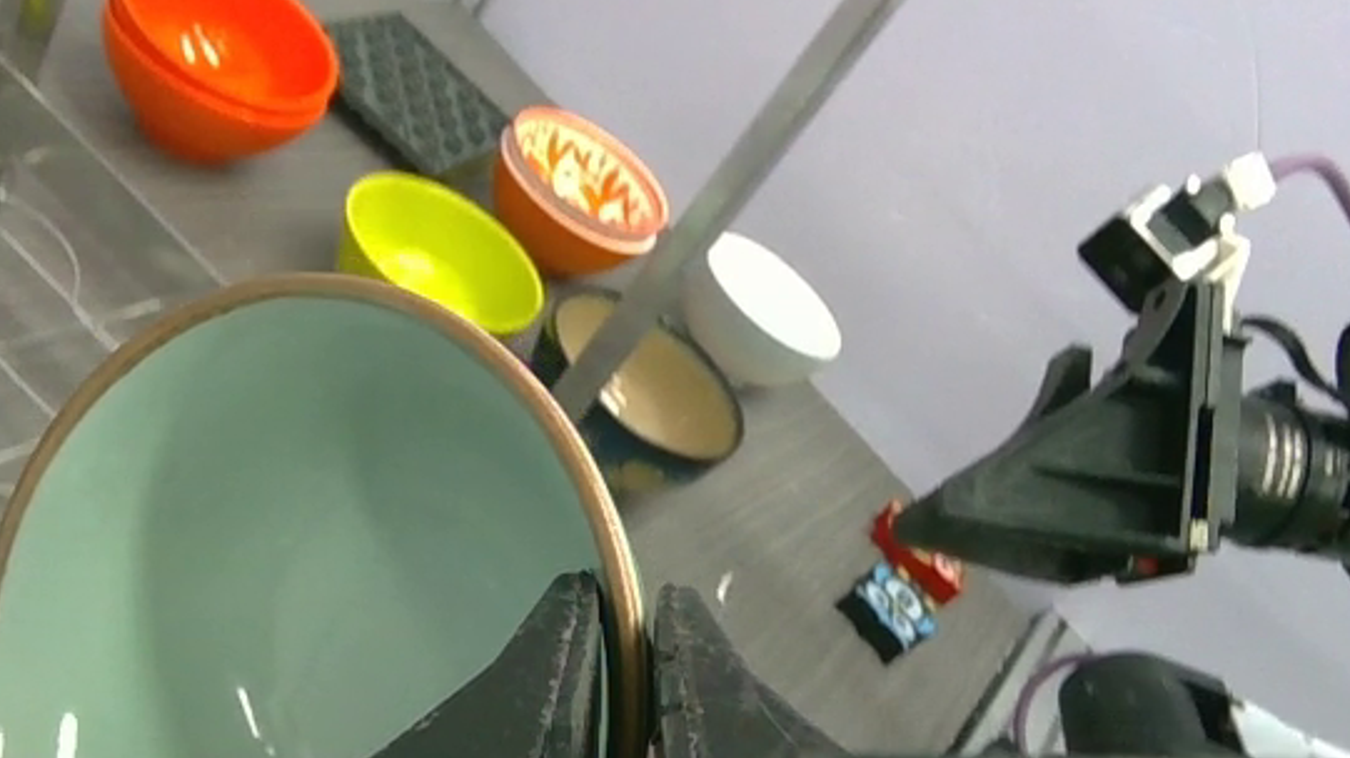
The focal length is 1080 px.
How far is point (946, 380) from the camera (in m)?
0.82
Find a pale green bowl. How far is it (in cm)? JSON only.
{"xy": [310, 497], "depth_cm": 18.3}
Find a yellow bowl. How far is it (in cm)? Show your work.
Position in the image: (422, 240)
Edges: (344, 208), (542, 290)
Size in pixels = sqrt((542 - 344)**2 + (290 - 208)**2) = 214 px
Real size ~ 11.1 cm
Depth = focal length * real size / size in pixels = 1080 * 11.1 / 214 = 56.0 cm
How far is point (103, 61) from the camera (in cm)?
56.7
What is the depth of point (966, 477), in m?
0.37
